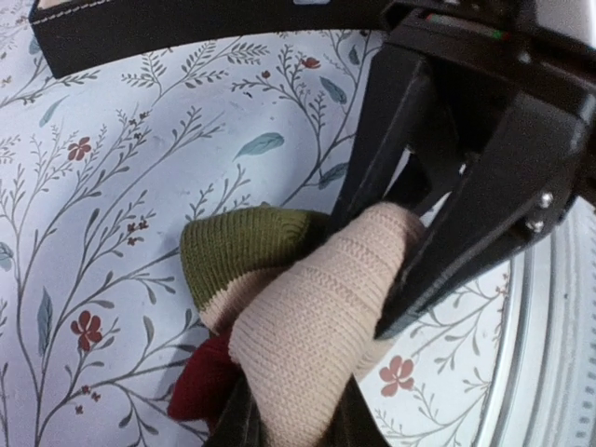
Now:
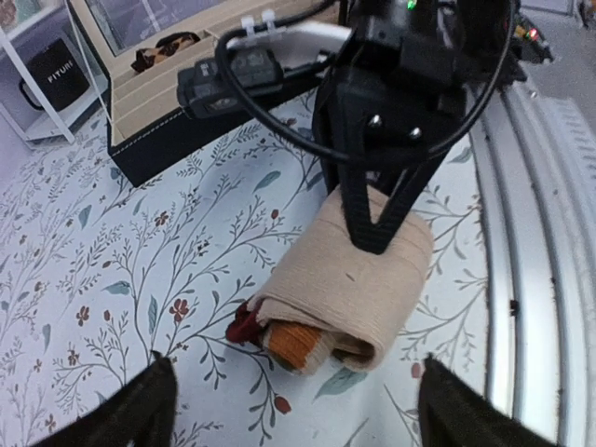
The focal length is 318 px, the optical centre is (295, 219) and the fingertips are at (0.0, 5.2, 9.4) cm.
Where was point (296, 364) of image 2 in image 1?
out of view
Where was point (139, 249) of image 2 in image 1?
[35, 192]
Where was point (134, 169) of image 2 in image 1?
[62, 50]
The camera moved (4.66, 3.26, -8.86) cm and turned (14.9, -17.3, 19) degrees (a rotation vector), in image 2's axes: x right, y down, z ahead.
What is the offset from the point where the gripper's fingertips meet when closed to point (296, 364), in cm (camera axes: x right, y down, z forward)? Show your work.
In image 1: out of view, so can't triangulate
Depth by eye ≈ 11.7 cm
Right of the camera ≈ 0.1 cm
Down from the camera ≈ 5.8 cm
Offset = (right, down, depth) − fingertips = (0.1, 5.8, 11.7) − (0.0, 5.2, 9.4) = (0.1, 0.6, 2.3) cm
Between the fingers? no
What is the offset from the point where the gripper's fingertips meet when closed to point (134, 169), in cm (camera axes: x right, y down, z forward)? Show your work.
In image 1: (62, 50)
Lens distortion: too large to triangulate
Depth by eye ≈ 26.8 cm
Right of the camera ≈ -14.9 cm
Down from the camera ≈ -4.7 cm
Offset = (right, down, depth) − fingertips = (-14.9, -4.7, 26.8) − (0.0, 5.2, 9.4) = (-14.9, -9.9, 17.4) cm
Between the fingers? no
